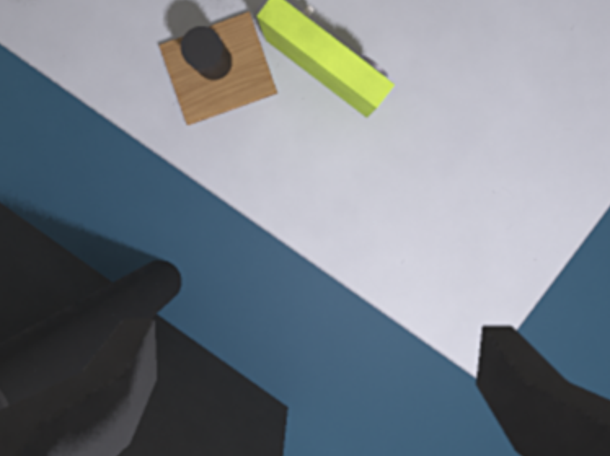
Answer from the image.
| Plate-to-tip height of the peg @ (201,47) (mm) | 55 |
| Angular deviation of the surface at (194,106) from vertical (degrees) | 90 |
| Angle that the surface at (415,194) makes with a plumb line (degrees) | 90 |
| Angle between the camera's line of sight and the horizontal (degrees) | 84 |
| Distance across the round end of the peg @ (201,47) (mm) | 33 |
